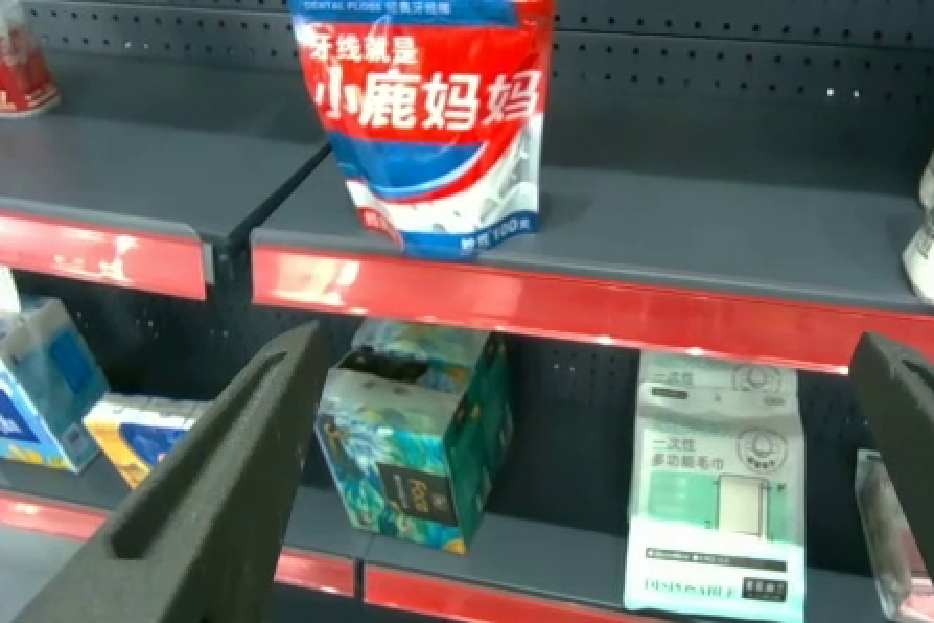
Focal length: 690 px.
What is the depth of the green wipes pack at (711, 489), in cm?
65.8
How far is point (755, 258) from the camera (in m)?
0.42
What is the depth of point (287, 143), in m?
0.52
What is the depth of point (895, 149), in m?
0.53
